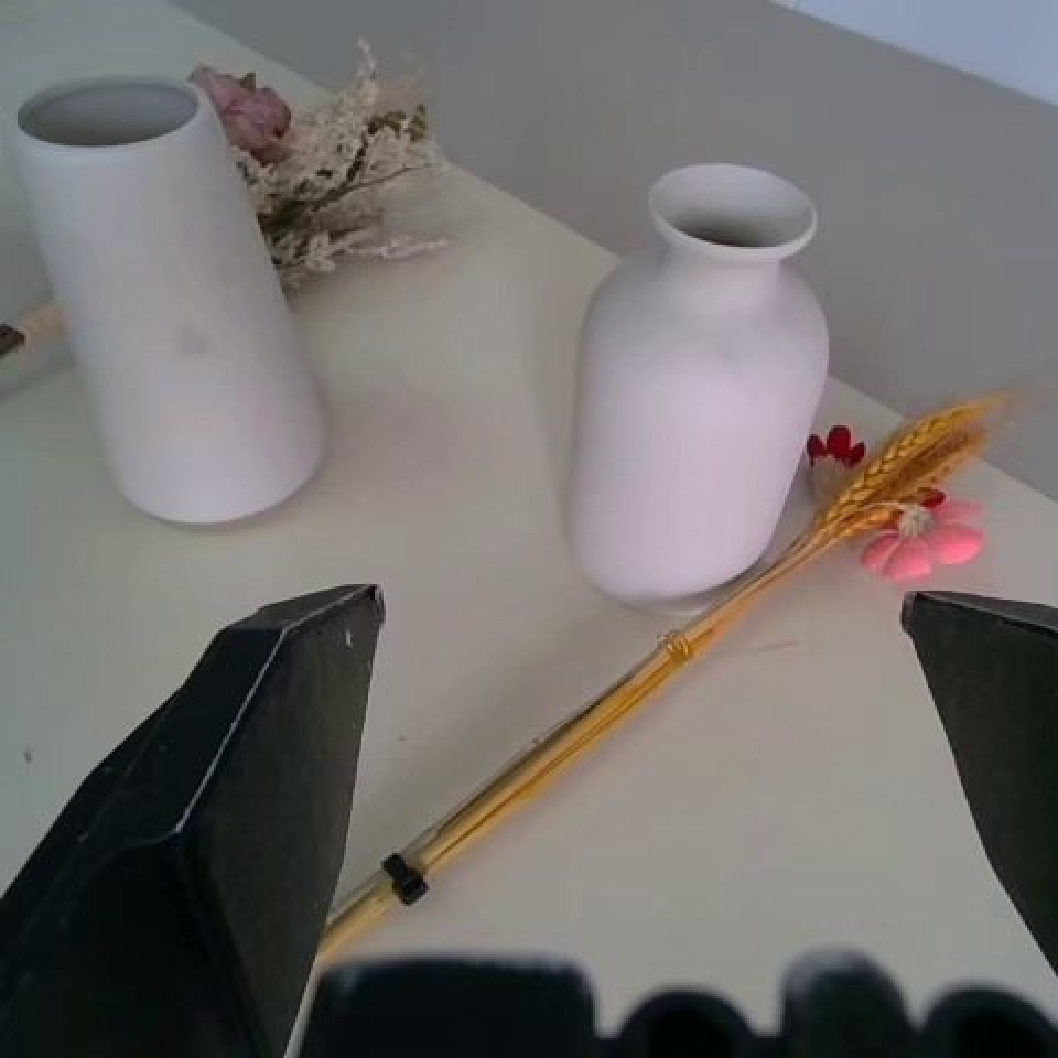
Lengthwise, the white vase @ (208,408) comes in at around 14.8 cm.
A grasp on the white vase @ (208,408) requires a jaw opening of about 6.7 cm.
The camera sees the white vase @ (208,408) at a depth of 29.4 cm.
